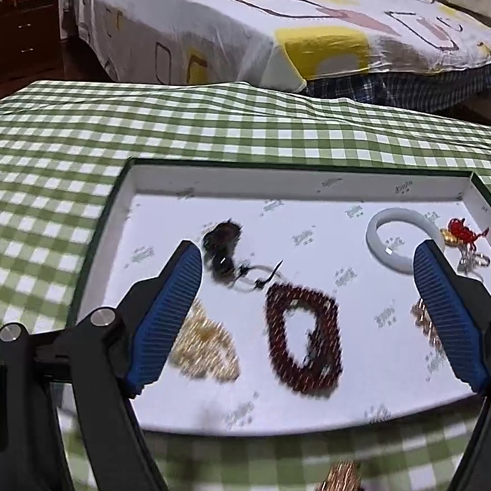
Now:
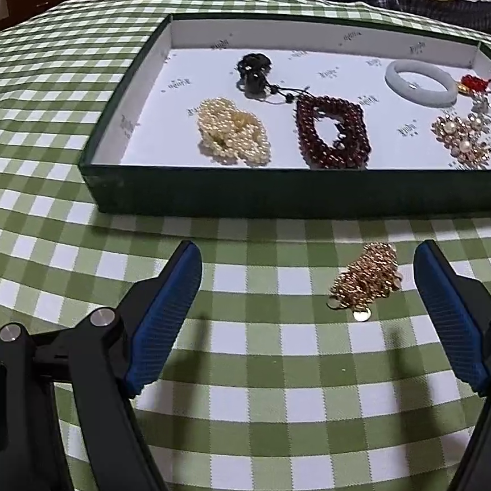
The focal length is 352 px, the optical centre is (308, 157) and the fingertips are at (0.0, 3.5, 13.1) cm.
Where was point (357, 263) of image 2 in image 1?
[323, 486]
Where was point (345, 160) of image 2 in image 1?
[315, 382]
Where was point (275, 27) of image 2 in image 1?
[246, 175]
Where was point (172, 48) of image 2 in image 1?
[136, 194]
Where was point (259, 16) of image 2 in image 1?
[229, 164]
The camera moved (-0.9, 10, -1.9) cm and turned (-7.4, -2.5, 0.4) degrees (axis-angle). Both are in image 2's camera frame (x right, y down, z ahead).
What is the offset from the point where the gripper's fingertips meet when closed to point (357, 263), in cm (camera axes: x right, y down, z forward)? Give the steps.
Match in image 1: (323, 486)
Lens distortion: too large to triangulate
Estimated depth ≈ 15.0 cm
Right of the camera ≈ 2.2 cm
Down from the camera ≈ 4.7 cm
From the fingertips = (right, down, depth) − fingertips = (2.2, 4.7, 15.0) − (0.0, 3.5, 13.1) = (2.2, 1.2, 1.9) cm
Is that point where the fingertips would close? no
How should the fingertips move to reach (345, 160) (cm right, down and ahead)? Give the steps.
Match in image 1: (315, 382)
Lens distortion: too large to triangulate
Estimated depth ≈ 20.3 cm
Right of the camera = (x − centre x) × depth / focal length = (345 − 308) × 20.3 / 352 = 2.1 cm
Down from the camera = (y − centre y) × depth / focal length = (160 − 157) × 20.3 / 352 = 0.2 cm
From the fingertips = (right, down, depth) − fingertips = (2.1, 0.2, 20.3) − (0.0, 3.5, 13.1) = (2.1, -3.3, 7.2) cm
Is that point where the fingertips would close? no
